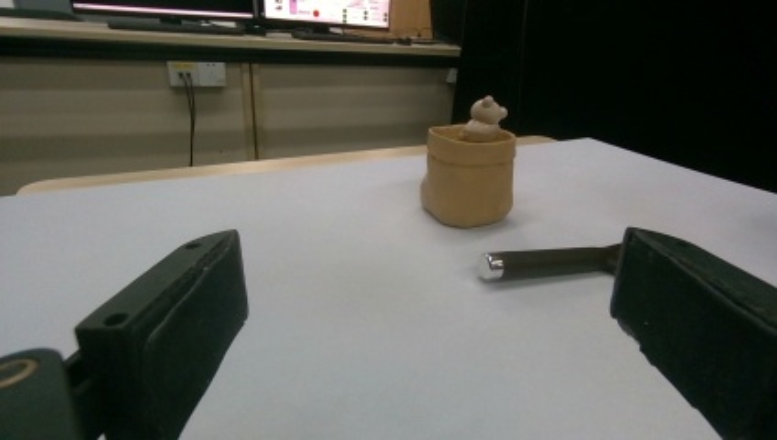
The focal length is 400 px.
Prompt: Find the distance between the pot near <470, 175> and the camera. No need to be exact. Answer in a sentence.
Response: The pot near <470, 175> appears at a camera distance of 33 cm.

Prompt: In the real world, how wide is the pot near <470, 175>? No need to be exact. Answer in a sentence.
Response: The pot near <470, 175> is roughly 8 cm across.

